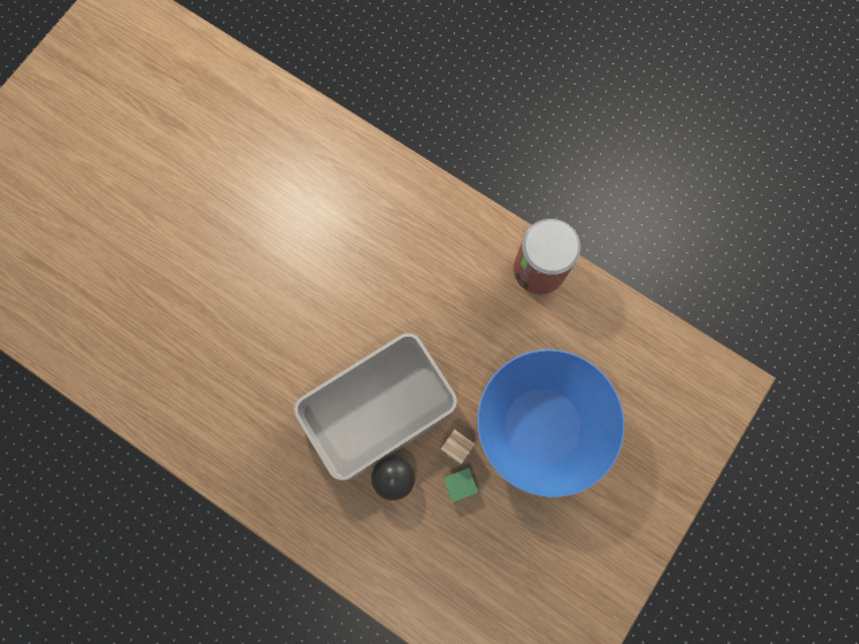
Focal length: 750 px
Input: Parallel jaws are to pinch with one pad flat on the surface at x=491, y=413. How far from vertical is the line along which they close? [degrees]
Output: 58
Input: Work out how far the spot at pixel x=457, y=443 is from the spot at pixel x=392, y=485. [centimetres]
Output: 10
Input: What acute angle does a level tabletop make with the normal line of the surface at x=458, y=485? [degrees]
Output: 90
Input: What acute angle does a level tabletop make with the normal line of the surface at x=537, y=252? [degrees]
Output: 90
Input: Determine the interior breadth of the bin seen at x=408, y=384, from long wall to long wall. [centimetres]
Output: 11
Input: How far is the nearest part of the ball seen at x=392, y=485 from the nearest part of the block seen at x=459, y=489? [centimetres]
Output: 4
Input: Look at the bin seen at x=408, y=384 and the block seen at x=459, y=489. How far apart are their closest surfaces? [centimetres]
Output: 6
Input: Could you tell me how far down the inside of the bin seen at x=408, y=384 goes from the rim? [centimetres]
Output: 5
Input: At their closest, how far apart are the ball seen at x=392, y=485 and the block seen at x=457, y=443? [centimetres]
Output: 4
